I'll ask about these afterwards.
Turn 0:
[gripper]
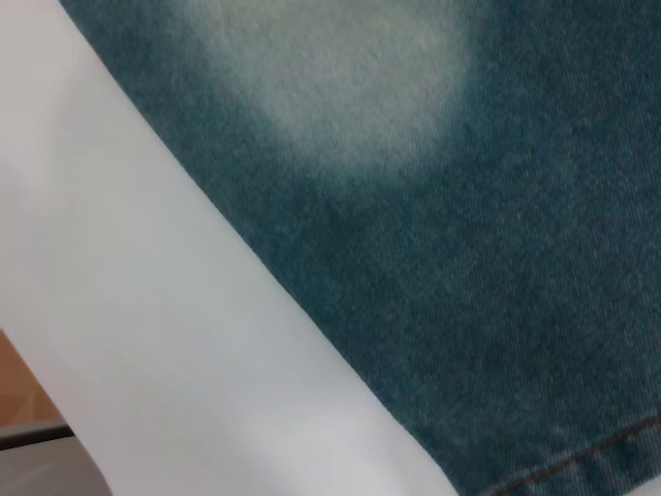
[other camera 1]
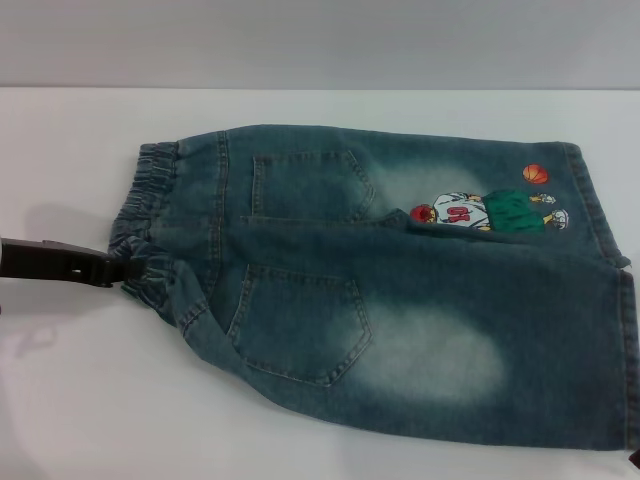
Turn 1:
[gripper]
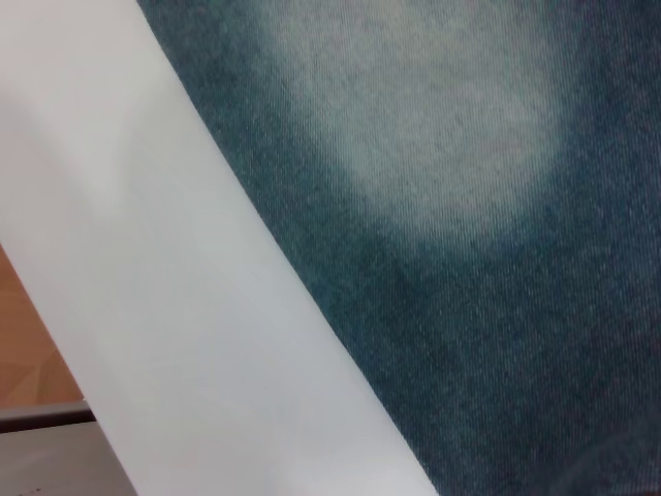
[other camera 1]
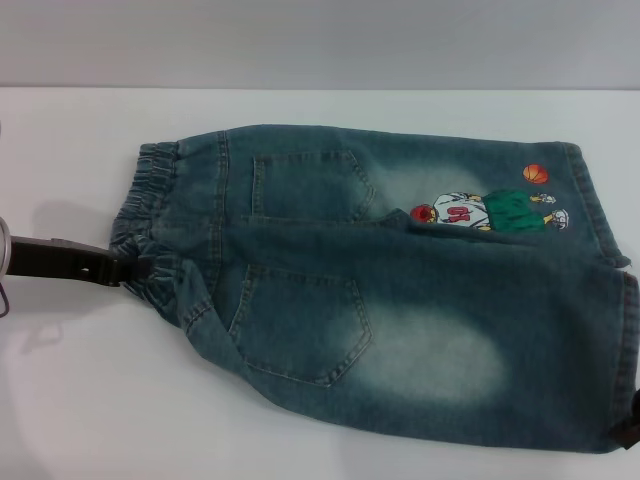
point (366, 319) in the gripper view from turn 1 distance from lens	231 mm.
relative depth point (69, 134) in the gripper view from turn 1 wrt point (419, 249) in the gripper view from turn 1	70 mm.
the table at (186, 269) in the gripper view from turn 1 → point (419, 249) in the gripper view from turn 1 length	100 mm.
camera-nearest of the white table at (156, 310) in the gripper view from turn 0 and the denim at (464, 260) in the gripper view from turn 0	The denim.
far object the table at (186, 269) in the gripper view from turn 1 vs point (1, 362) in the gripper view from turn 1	Point (1, 362) in the gripper view from turn 1.
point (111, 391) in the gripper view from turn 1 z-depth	268 mm.
